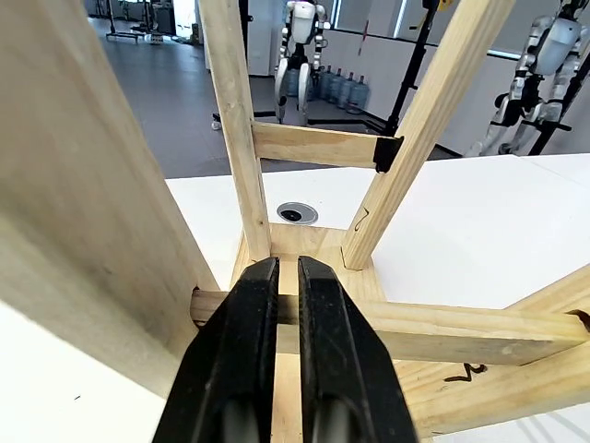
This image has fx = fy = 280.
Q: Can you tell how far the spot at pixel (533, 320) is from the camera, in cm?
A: ~10.4 centimetres
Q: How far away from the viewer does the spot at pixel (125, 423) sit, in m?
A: ~0.152 metres
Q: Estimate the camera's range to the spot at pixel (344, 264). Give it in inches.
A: ~10.4 inches
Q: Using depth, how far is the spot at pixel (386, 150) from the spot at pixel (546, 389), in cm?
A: ~16.3 centimetres
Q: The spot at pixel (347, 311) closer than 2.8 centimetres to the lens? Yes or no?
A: no
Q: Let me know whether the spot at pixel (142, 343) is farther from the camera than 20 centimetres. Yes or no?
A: no
